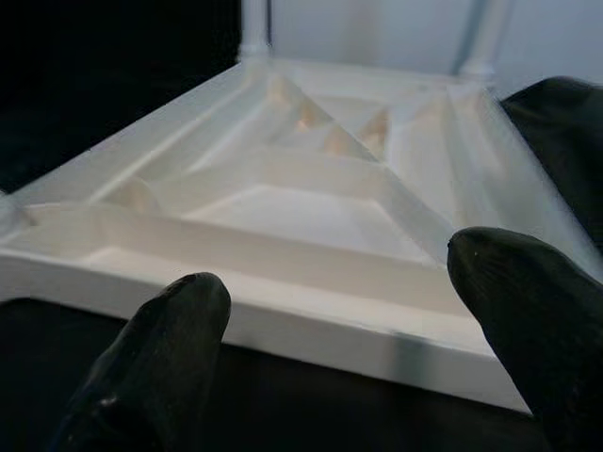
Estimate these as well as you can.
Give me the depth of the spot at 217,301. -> Depth: 9.4 centimetres.
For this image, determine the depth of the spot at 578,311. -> The camera is 6.2 centimetres from the spot at 578,311.
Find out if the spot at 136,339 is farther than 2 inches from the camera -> yes
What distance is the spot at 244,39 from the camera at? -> Maybe 51.9 centimetres.
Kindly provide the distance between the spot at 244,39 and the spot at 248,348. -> My estimate is 46.3 centimetres.
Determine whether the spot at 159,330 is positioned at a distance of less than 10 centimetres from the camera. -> yes
